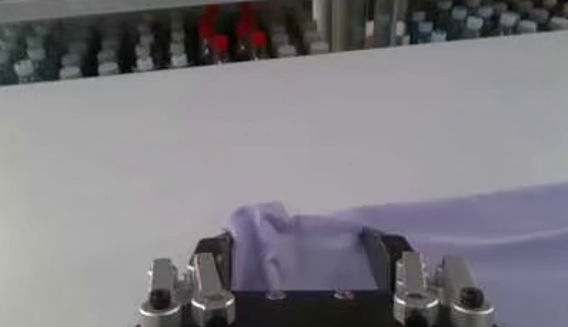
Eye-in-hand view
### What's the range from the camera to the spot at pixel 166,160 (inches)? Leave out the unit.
11.6

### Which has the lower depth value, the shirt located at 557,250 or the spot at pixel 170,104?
shirt located at 557,250

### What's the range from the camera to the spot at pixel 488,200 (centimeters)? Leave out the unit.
26.3

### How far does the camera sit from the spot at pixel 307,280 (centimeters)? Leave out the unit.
24.8

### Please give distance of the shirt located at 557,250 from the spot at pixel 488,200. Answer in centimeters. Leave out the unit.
4.1

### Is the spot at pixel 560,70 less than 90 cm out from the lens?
Yes

